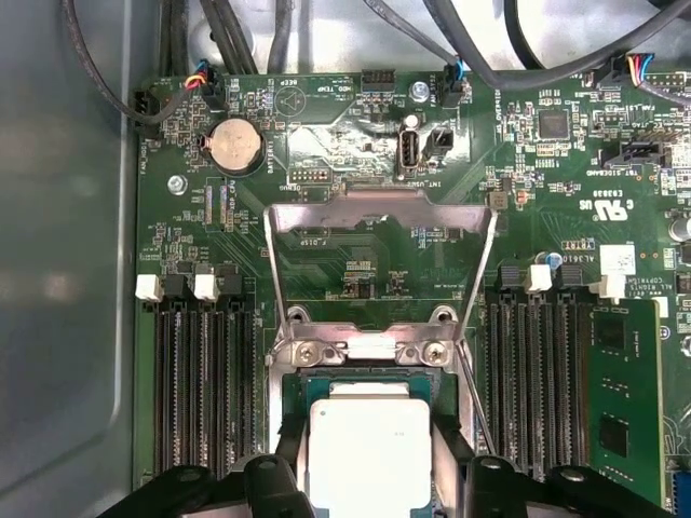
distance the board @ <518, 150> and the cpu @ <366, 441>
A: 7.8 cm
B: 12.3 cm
B
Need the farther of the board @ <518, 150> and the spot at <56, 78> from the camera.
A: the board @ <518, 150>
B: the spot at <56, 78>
A
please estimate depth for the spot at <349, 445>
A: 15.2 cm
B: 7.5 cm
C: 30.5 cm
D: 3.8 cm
A
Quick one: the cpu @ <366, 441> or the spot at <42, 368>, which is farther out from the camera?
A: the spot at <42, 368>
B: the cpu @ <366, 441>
B
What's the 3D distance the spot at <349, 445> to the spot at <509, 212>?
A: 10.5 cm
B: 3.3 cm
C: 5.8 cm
A
